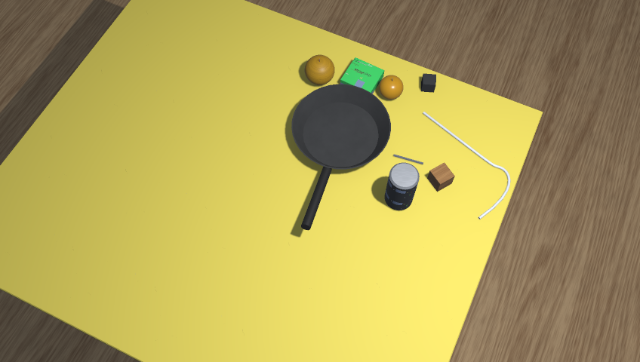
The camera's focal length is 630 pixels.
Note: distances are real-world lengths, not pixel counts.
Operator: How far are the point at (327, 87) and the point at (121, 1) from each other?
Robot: 1.39 meters
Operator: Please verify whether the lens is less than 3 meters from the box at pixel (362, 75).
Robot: Yes
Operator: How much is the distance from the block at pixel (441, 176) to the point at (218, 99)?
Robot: 0.59 meters
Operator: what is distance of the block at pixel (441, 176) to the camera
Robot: 1.46 meters
